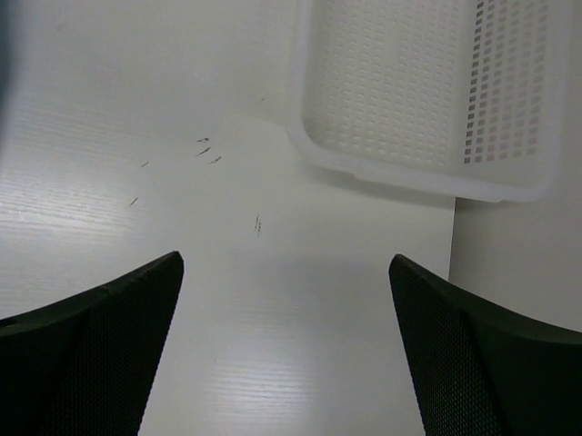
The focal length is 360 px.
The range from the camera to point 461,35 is 42.1 cm.
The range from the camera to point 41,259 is 30.7 cm.
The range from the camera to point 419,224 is 41.0 cm.
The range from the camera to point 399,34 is 40.0 cm.
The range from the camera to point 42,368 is 6.9 cm.
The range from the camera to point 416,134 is 40.4 cm.
